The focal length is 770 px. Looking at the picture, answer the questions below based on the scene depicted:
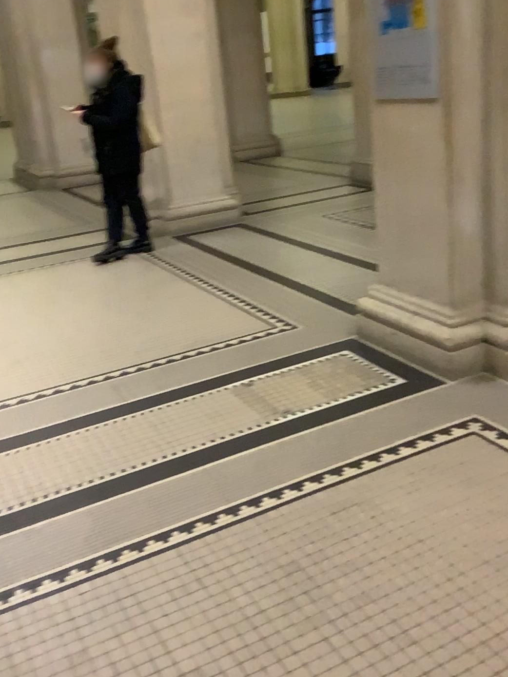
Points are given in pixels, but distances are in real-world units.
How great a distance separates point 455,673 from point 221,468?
119 centimetres

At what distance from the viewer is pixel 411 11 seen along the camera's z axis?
314 centimetres

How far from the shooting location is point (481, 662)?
1.84 meters

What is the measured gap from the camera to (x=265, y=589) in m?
2.17

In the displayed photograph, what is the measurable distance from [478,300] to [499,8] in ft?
3.98

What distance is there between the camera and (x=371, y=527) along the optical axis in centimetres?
239

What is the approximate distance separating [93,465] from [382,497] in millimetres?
1088

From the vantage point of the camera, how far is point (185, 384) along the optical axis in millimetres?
3571

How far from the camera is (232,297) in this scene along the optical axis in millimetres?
4720

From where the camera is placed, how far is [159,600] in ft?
7.12

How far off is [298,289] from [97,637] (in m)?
2.95

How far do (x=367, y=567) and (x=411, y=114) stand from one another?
6.43 feet

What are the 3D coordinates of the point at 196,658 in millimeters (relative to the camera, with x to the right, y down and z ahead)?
(-141, 782, 1949)

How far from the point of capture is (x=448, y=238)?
332 centimetres

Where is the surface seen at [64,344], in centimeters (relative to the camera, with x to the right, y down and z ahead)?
(-103, 3, 424)

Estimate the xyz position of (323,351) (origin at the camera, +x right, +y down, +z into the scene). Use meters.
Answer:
(0.34, 0.06, 3.77)

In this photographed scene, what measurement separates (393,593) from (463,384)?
1363mm

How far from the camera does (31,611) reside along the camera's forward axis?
2.19 metres
